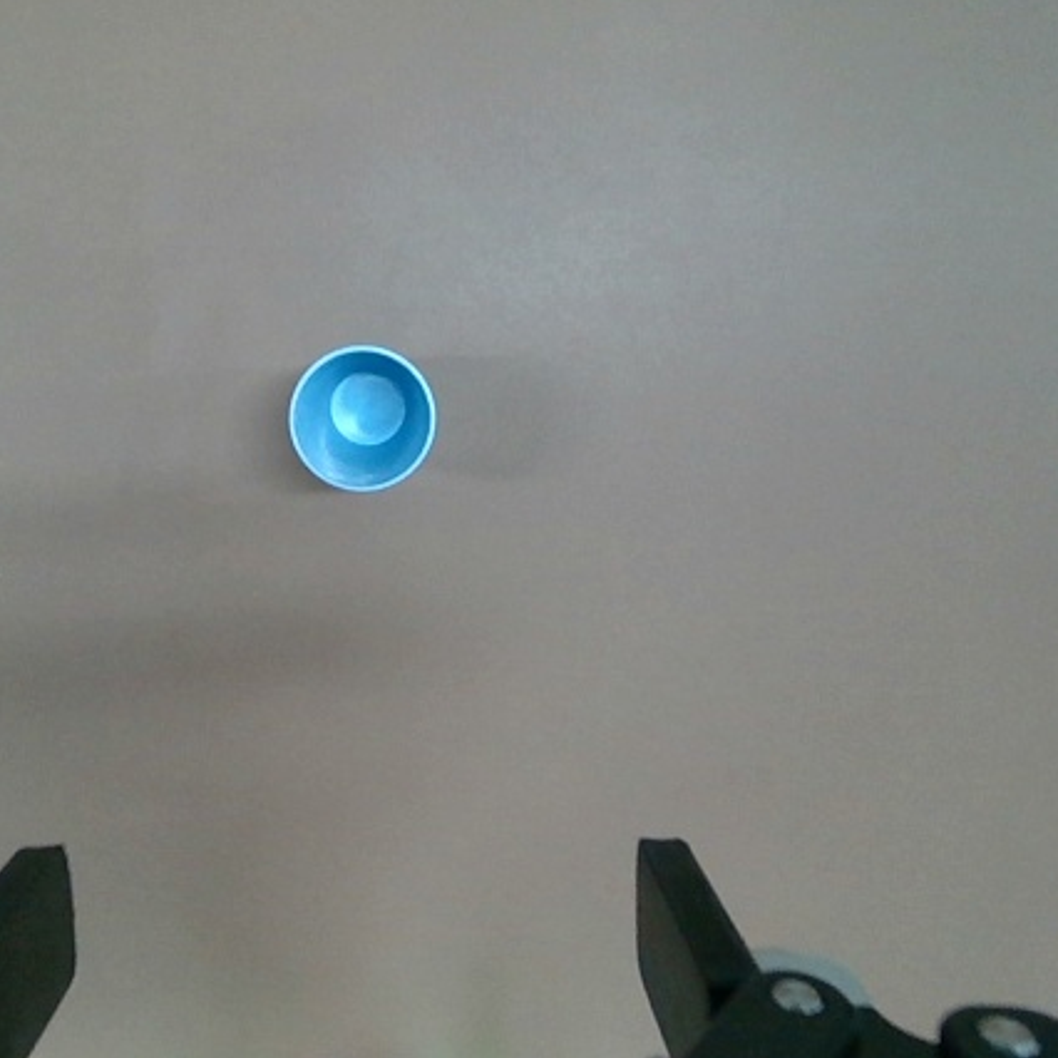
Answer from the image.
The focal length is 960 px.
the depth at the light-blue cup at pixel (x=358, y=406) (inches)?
23.9

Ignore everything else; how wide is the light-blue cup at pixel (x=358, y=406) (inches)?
3.4

